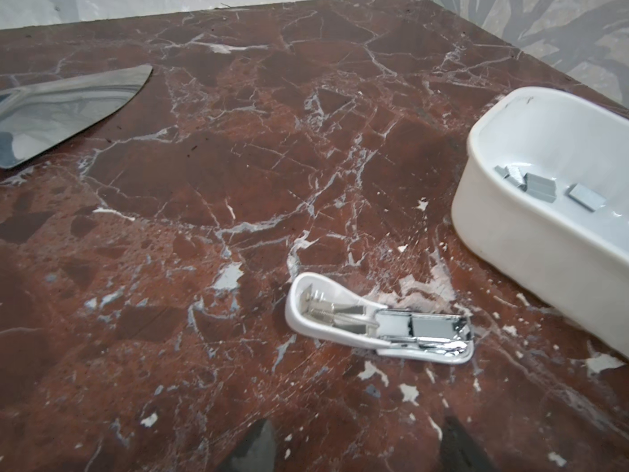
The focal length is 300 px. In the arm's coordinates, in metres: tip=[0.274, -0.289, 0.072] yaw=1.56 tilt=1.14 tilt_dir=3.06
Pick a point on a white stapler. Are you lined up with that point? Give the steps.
White stapler: at (375, 321)
Going straight down, the gripper lands at: (335, 465)
Offset right in the picture ≈ 0.018 m
Offset up in the picture ≈ 0.061 m
Picture right, in the arm's axes = (cos(yaw), sin(yaw)) = (cos(1.56), sin(1.56)) = (0.011, 1.000)
Picture up, in the arm's axes = (-sin(yaw), cos(yaw)) = (-1.000, 0.011)
Move = offset right * picture right + offset up * picture up = 0.018 * (0.011, 1.000) + 0.061 * (-1.000, 0.011) = (-0.061, 0.019) m
New position = tip + move = (0.274, -0.289) + (-0.061, 0.019) = (0.213, -0.270) m
Length of the move = sqrt((-0.061)^2 + 0.019^2) = 0.064 m
Lined up (within 0.02 m)? 0.064 >= 0.02, so no
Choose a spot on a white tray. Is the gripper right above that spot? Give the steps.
White tray: at (533, 274)
Going straight down, the gripper lands at: (335, 465)
Offset right in the picture ≈ 0.124 m
Offset up in the picture ≈ 0.096 m
Picture right, in the arm's axes = (cos(yaw), sin(yaw)) = (cos(1.56), sin(1.56)) = (0.011, 1.000)
Picture up, in the arm's axes = (-sin(yaw), cos(yaw)) = (-1.000, 0.011)
Move = offset right * picture right + offset up * picture up = 0.124 * (0.011, 1.000) + 0.096 * (-1.000, 0.011) = (-0.095, 0.125) m
New position = tip + move = (0.274, -0.289) + (-0.095, 0.125) = (0.179, -0.164) m
Length of the move = sqrt((-0.095)^2 + 0.125^2) = 0.157 m
Lined up (within 0.02 m)? 0.157 >= 0.02, so no
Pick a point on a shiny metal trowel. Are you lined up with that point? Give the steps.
Shiny metal trowel: at (44, 116)
Going straight down, the gripper lands at: (335, 465)
Offset right in the picture ≈ -0.221 m
Offset up in the picture ≈ 0.200 m
Picture right, in the arm's axes = (cos(yaw), sin(yaw)) = (cos(1.56), sin(1.56)) = (0.011, 1.000)
Picture up, in the arm's axes = (-sin(yaw), cos(yaw)) = (-1.000, 0.011)
Move = offset right * picture right + offset up * picture up = -0.221 * (0.011, 1.000) + 0.200 * (-1.000, 0.011) = (-0.202, -0.219) m
New position = tip + move = (0.274, -0.289) + (-0.202, -0.219) = (0.072, -0.508) m
Length of the move = sqrt((-0.202)^2 + (-0.219)^2) = 0.298 m
Lined up (within 0.02 m)? 0.298 >= 0.02, so no
